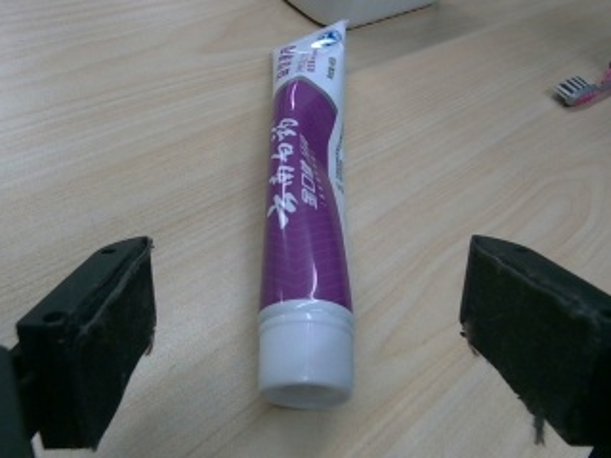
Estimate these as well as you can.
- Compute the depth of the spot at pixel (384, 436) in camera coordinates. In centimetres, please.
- 13.0 centimetres
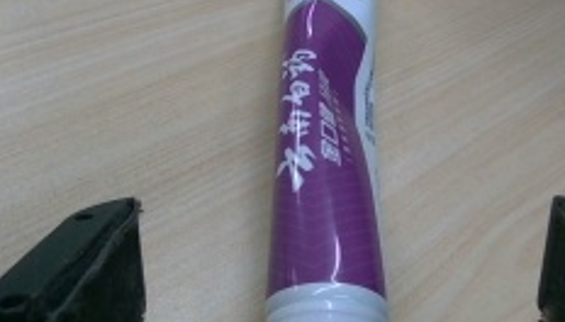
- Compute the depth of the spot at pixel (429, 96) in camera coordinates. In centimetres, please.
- 20.7 centimetres
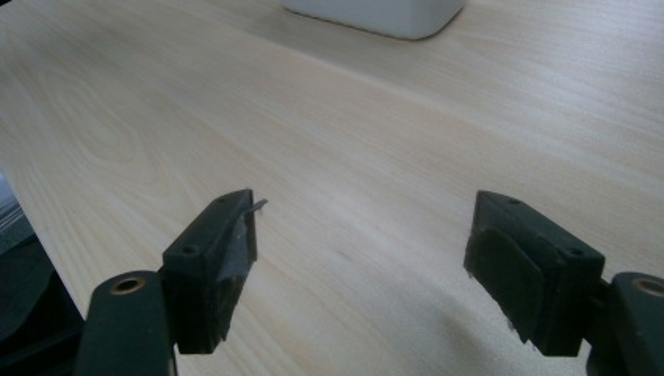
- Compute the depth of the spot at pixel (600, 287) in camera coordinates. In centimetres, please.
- 6.5 centimetres
